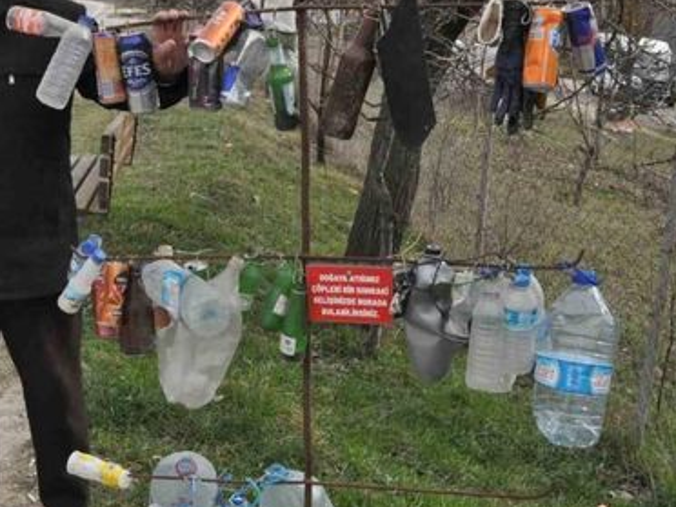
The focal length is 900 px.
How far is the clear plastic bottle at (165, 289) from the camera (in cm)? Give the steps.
Opposite edges: (169, 259), (169, 318)
True span ≈ 17.4 cm
Span in pixels = 318 - 259 = 59 px
Distance from the camera = focal length × true span / span in pixels = 900 × 17.4 / 59 = 265.4 cm
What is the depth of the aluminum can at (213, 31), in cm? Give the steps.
Opposite edges: (239, 1), (196, 61)
True span ≈ 19.0 cm
Span in pixels = √((239 - 196)² + (61 - 1)²) = 74 px
Distance from the camera = focal length × true span / span in pixels = 900 × 19.0 / 74 = 231.1 cm
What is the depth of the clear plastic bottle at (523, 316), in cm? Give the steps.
Opposite edges: (522, 266), (522, 376)
True span ≈ 30.6 cm
Span in pixels = 376 - 266 = 110 px
Distance from the camera = focal length × true span / span in pixels = 900 × 30.6 / 110 = 250.4 cm
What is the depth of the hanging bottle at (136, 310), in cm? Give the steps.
Opposite edges: (136, 266), (136, 355)
True span ≈ 26.8 cm
Span in pixels = 355 - 266 = 89 px
Distance from the camera = focal length × true span / span in pixels = 900 × 26.8 / 89 = 271.0 cm
